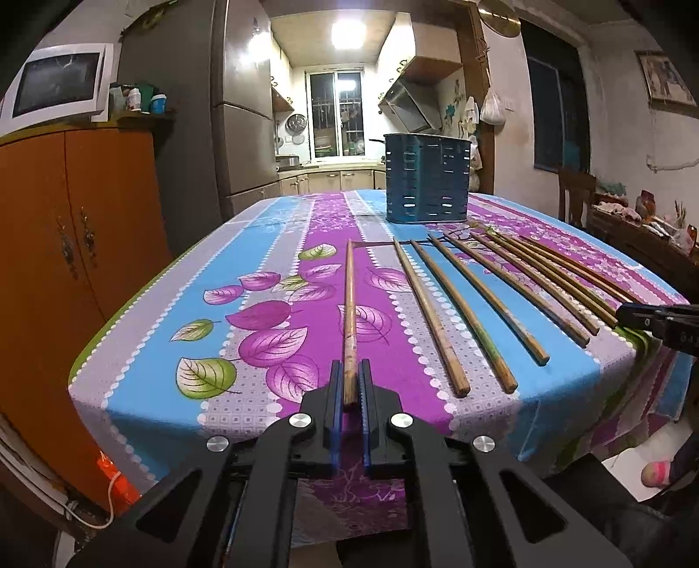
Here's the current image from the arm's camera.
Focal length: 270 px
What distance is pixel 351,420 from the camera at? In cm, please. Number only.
11.0
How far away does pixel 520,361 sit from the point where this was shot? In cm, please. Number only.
13.1
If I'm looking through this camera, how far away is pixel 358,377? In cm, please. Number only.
11.3
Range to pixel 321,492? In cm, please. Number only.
11.8
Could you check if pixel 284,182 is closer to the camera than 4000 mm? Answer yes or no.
yes
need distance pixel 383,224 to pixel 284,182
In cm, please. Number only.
165.8
